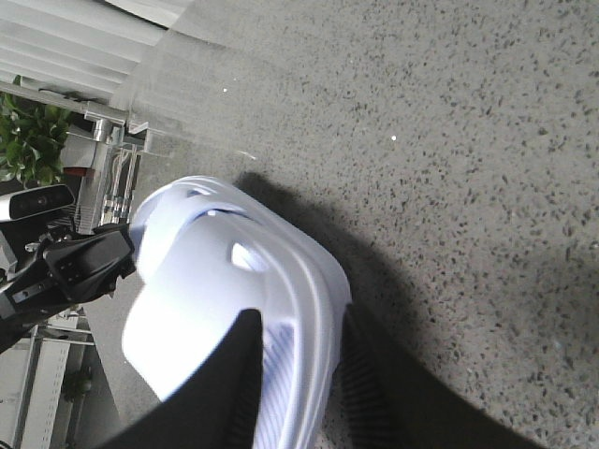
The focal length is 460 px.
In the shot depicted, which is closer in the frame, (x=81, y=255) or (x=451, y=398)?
(x=451, y=398)

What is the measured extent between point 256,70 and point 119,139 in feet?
2.603

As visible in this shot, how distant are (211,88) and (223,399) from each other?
531 millimetres

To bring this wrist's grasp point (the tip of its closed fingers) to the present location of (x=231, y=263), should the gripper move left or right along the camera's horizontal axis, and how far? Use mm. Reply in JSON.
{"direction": "left", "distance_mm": 37}

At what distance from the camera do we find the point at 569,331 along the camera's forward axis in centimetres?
15.1

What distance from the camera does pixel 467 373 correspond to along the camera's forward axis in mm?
180

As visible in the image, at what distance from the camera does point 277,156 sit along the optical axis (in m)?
0.367

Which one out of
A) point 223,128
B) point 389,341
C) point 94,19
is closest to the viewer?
point 389,341

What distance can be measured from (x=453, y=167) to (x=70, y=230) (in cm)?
34.4

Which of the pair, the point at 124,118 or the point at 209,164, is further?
the point at 124,118

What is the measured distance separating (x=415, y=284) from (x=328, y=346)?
5.3 centimetres

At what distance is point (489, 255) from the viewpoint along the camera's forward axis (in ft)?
0.598

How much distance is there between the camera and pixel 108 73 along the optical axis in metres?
1.320

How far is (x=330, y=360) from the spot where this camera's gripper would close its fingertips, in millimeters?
75

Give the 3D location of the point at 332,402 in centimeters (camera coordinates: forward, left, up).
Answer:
(24.7, -1.6, -10.1)

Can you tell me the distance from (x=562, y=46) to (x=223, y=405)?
0.577 feet

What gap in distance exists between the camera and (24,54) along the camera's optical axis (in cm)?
121.4

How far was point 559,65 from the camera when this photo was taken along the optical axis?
17.3 cm

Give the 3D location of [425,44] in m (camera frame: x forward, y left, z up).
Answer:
(0.240, -0.064, 0.089)

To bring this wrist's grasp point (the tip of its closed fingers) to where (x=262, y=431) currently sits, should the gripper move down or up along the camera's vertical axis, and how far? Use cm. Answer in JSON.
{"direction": "down", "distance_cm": 5.4}

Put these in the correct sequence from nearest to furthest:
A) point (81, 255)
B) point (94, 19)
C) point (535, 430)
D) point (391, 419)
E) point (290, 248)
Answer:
point (391, 419) < point (535, 430) < point (290, 248) < point (81, 255) < point (94, 19)

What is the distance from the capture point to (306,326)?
7.39 inches

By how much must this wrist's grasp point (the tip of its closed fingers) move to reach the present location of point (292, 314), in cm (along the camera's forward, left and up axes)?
(7.5, 0.5, -1.0)

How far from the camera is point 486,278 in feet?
0.595

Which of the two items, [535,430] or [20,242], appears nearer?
[535,430]

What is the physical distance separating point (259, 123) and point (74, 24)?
2.629 ft

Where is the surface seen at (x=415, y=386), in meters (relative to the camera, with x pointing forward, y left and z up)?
(0.076, -0.018, -0.028)
